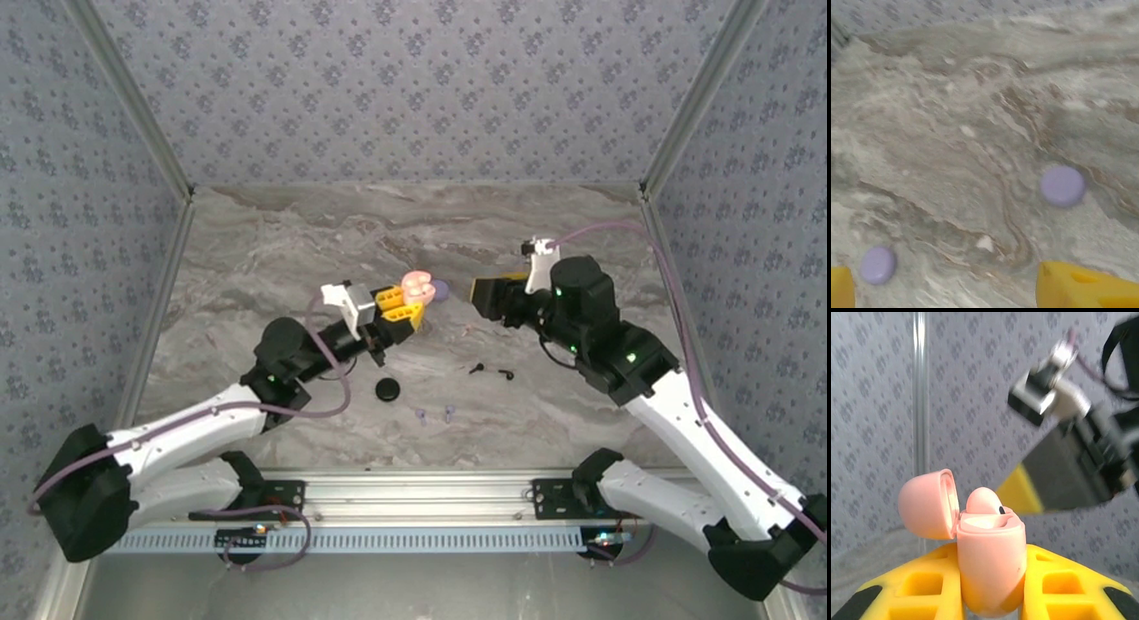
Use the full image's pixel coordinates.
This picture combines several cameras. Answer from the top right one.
Operator: The marble worktop near x=1120, y=110 nearer to the lens than the spot at pixel x=836, y=155?
Robot: yes
Operator: Assess if the spot at pixel x=843, y=239 is at a larger distance from the camera than the spot at pixel x=1100, y=226.
Robot: yes
Operator: Is it the spot at pixel x=949, y=57 or the spot at pixel x=1090, y=189 that's farther from the camera?
Robot: The spot at pixel x=949, y=57 is more distant.
Operator: In terms of depth, which comes first from the camera: the spot at pixel x=852, y=122 or the spot at pixel x=962, y=287?
Robot: The closer one is the spot at pixel x=962, y=287.
Operator: Calculate the distance from the marble worktop near x=1120, y=110 to the spot at pixel x=949, y=57. (in m) No need to be exact.
Robot: I get 0.33 m.
Operator: Now find how far the spot at pixel x=962, y=287 is from the spot at pixel x=1090, y=189. (in m) No need to be exact.
Robot: Around 0.18 m.
